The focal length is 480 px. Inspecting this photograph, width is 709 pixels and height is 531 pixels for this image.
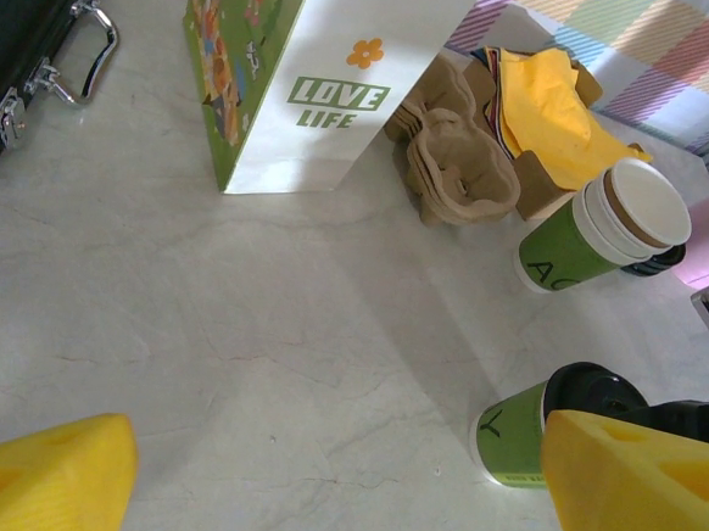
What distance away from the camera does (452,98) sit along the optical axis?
52.4 centimetres

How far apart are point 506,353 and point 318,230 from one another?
8.44 inches

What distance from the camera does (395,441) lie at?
1.235ft

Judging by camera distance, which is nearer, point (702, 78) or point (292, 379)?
point (292, 379)

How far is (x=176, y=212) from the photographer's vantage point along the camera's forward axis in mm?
379

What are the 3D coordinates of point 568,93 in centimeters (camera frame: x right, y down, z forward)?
(27.0, -21.9, 61.1)

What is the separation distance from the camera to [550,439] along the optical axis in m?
0.10

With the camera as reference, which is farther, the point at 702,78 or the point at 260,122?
the point at 702,78

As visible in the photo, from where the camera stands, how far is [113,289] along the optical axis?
1.092ft

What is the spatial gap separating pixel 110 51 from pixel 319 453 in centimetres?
38.4

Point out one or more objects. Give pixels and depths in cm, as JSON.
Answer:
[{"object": "takeout coffee", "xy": [513, 437], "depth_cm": 35.9}, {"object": "pale marbled worktop", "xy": [196, 330], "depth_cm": 34.6}]

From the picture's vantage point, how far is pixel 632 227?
1.314 feet

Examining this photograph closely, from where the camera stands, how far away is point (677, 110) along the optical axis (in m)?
0.81

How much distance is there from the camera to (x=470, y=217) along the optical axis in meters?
0.44

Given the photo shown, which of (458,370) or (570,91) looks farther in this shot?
(570,91)

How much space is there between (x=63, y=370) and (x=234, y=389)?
0.11 meters

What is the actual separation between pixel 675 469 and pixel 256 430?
300 millimetres

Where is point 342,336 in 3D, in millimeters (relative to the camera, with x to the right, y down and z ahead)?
(-10, 59, 396)
